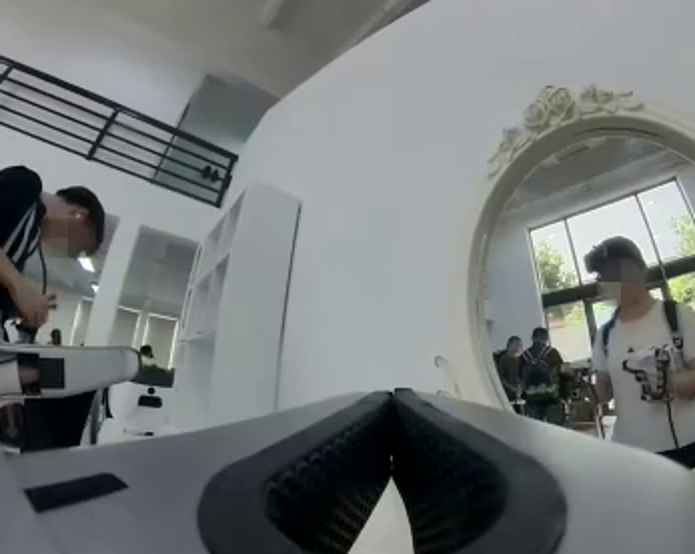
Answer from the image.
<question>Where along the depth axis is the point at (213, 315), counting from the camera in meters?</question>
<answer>In camera coordinates, the point at (213, 315) has a depth of 1.218 m.</answer>
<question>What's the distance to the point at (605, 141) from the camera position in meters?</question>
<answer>The distance between the lens and the point at (605, 141) is 0.370 m.</answer>
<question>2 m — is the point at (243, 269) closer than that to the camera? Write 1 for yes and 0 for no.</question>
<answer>1</answer>
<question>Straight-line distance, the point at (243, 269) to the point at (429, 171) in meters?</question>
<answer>The real-world distance between the point at (243, 269) and the point at (429, 171) is approximately 0.775 m.</answer>
